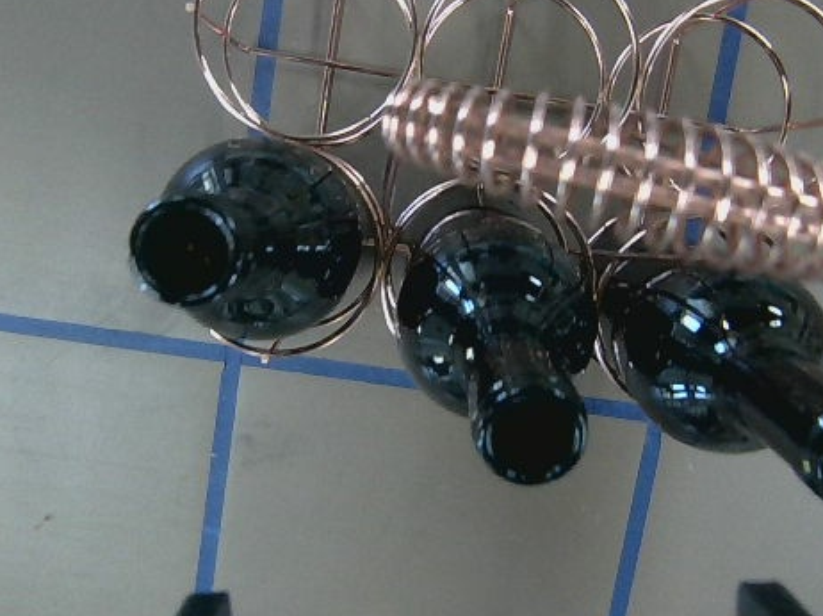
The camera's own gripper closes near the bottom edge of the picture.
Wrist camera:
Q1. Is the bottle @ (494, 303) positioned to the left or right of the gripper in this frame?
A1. right

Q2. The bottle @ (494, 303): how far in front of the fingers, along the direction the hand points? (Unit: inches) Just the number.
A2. 4.0

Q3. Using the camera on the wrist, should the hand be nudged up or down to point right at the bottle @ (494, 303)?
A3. up

